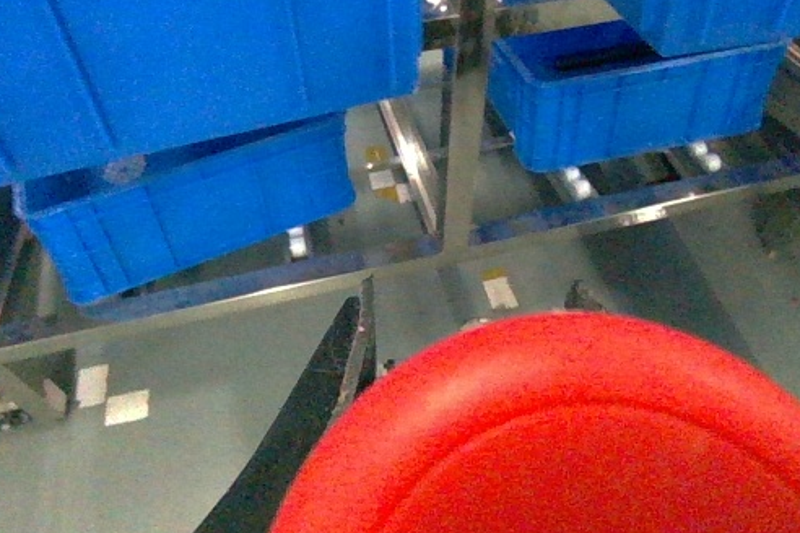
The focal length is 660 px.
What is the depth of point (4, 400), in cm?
94.6
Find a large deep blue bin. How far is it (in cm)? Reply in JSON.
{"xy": [574, 112], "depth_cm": 95.9}
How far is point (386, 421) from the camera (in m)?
0.068
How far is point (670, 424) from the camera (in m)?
0.070
